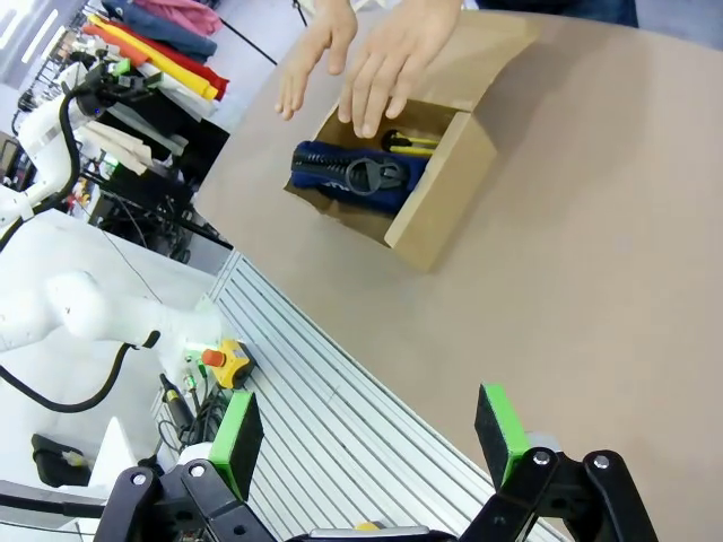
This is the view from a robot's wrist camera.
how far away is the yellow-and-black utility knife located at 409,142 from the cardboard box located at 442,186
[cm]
16.7 centimeters
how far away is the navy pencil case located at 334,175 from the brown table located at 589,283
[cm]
30.3 centimeters
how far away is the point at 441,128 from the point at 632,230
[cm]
28.5 centimeters
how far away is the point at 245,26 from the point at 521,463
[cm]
460.2 centimeters
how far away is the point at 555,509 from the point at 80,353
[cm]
215.3 centimeters
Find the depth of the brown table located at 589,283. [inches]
14.7 inches
